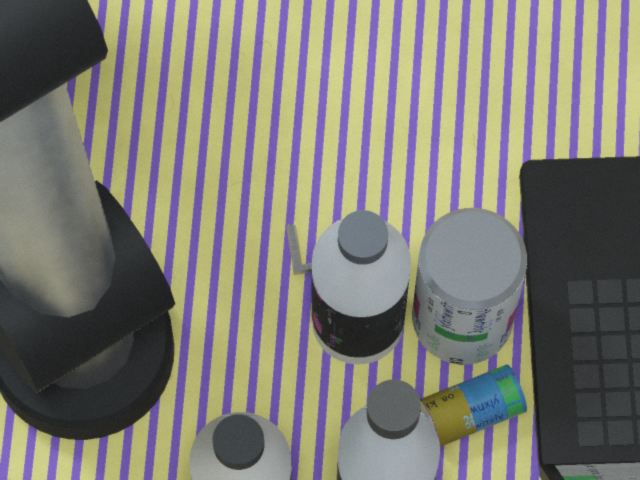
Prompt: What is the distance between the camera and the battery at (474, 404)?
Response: 5.7 ft

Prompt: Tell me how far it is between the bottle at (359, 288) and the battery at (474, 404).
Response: 0.4 ft

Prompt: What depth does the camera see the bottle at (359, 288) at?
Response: 5.4 ft

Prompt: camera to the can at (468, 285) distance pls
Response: 5.4 ft

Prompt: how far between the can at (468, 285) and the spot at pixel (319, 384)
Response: 0.5 ft

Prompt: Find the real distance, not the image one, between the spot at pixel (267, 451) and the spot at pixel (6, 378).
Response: 0.7 ft

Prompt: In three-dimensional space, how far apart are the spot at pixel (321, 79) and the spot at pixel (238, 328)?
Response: 0.6 ft

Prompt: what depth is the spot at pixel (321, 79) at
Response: 6.0 ft

